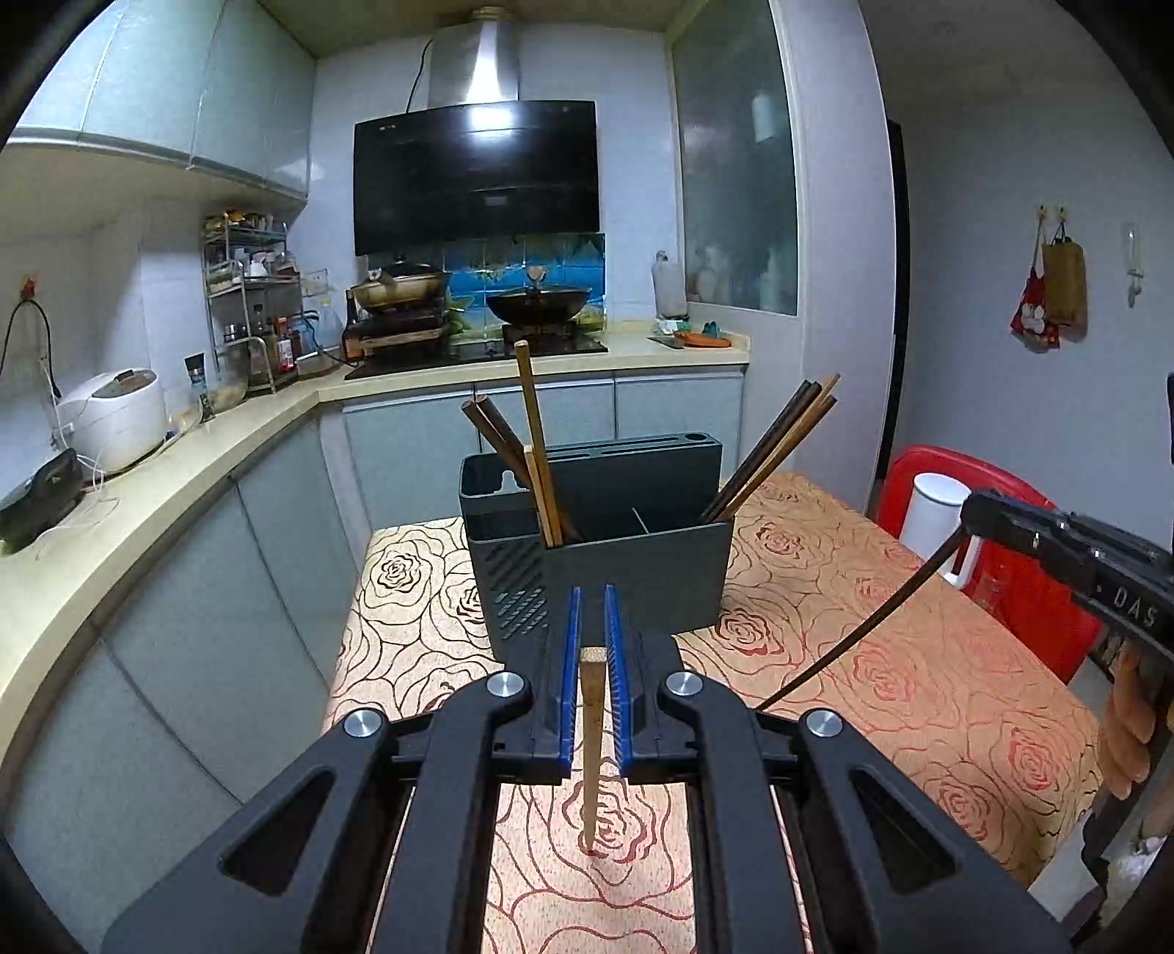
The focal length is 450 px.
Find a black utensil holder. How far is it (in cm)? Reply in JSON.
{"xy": [637, 494], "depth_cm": 36.8}
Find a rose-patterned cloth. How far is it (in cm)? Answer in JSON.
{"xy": [943, 690], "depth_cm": 27.3}
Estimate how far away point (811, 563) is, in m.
0.47
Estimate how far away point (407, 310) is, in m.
1.17
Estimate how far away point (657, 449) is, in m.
0.36
